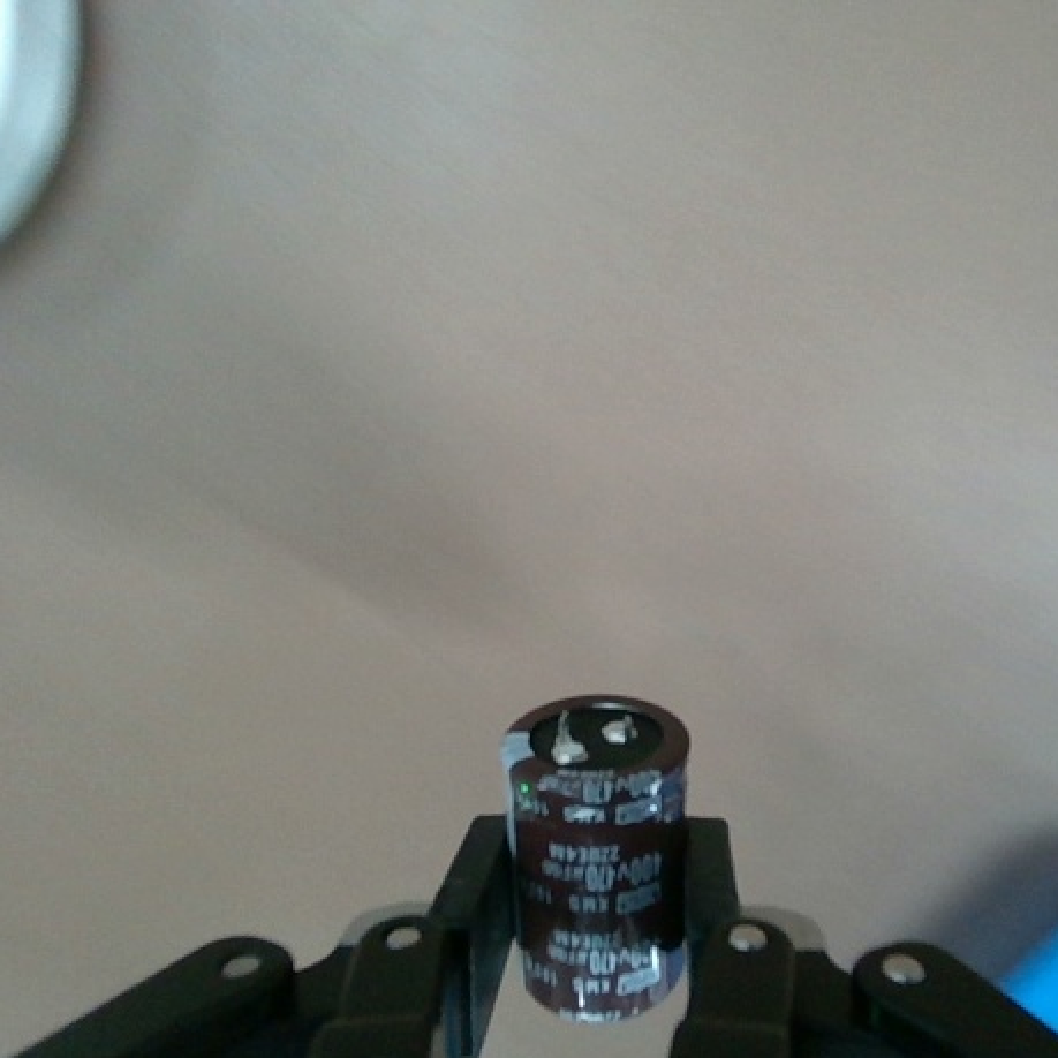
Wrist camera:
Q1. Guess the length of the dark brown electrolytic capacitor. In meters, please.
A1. 0.052 meters.

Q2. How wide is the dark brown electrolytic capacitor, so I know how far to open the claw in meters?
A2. 0.028 meters.

